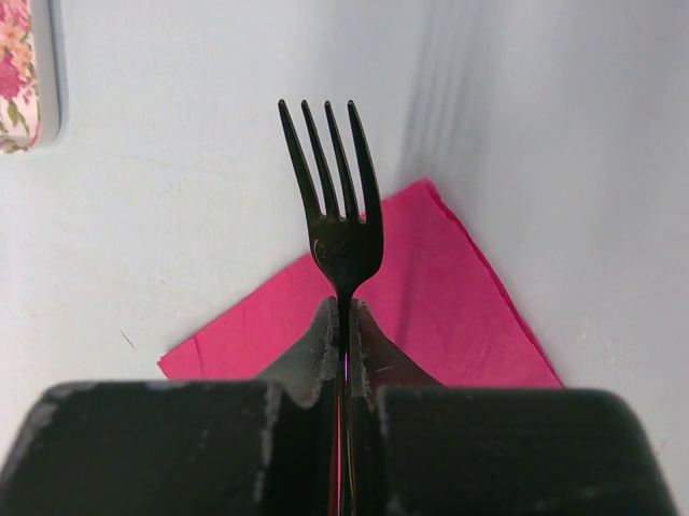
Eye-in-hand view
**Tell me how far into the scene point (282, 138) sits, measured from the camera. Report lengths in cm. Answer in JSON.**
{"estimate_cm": 21.0}

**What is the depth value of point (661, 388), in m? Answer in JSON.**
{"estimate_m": 0.175}

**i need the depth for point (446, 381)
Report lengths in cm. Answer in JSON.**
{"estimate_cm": 20.5}

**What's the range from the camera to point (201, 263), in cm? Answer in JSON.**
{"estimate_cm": 24.3}

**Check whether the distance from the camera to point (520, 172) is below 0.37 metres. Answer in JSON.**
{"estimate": true}

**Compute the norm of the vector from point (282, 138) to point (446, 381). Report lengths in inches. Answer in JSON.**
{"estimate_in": 5.7}

